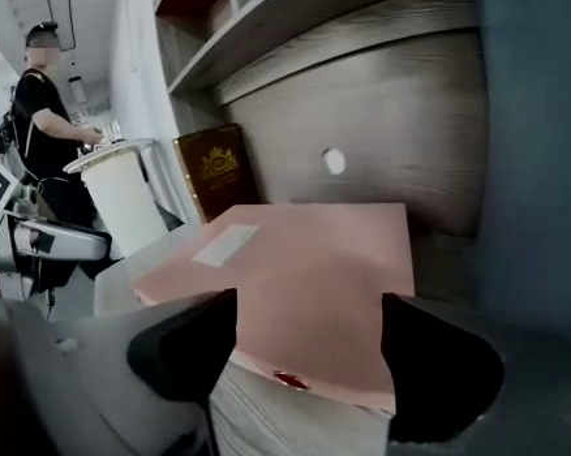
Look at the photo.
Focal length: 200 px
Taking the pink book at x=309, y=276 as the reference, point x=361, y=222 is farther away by 2 inches.
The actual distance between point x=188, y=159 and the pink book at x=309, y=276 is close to 15 inches.
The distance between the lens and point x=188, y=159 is 16 inches.
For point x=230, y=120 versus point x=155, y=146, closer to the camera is point x=230, y=120.
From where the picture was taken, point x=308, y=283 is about 7 inches away.
